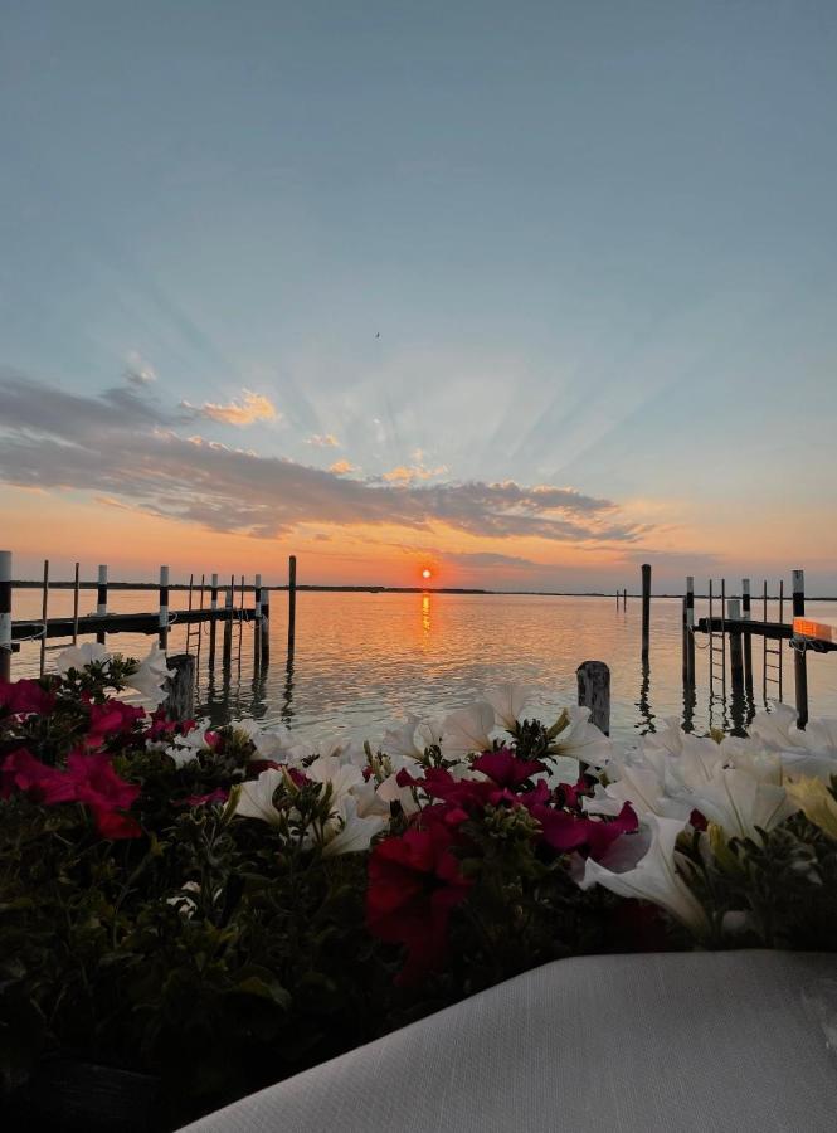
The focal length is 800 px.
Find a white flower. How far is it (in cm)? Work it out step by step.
Location: (648, 871)
Endpoints: (613, 844), (707, 922)
Apparent size = sqrt((707 - 613)^2 + (922 - 844)^2) = 122 px
Physical size: about 6.9 cm
Depth = focal length * physical size / apparent size = 800 * 6.9 / 122 = 45.2 cm
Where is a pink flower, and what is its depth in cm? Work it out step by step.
Location: (415, 896)
Endpoints: (410, 983), (418, 830)
Apparent size = sqrt((418 - 410)^2 + (983 - 830)^2) = 153 px
Physical size: about 9.2 cm
Depth = focal length * physical size / apparent size = 800 * 9.2 / 153 = 48.1 cm
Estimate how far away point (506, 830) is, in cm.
47.3
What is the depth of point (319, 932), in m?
0.499
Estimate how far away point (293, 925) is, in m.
0.496
